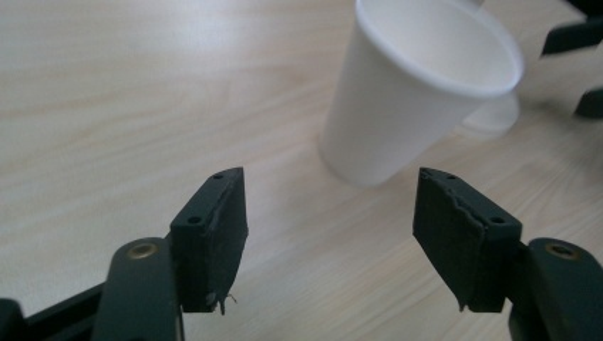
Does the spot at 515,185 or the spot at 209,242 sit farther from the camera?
The spot at 515,185
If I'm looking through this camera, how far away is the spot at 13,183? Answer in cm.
14.5 cm
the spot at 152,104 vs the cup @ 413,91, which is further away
The spot at 152,104
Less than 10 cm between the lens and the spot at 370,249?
No
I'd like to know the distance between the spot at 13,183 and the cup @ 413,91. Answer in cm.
18.6 cm
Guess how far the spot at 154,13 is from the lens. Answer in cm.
22.7 cm
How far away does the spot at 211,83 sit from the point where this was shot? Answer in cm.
20.8 cm
